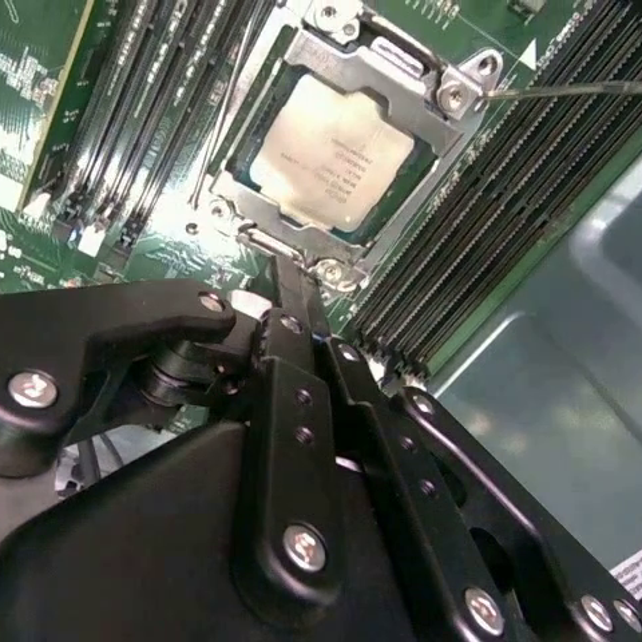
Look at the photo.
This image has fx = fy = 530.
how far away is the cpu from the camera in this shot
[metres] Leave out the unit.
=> 0.17
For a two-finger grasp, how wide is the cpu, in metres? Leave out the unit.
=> 0.04
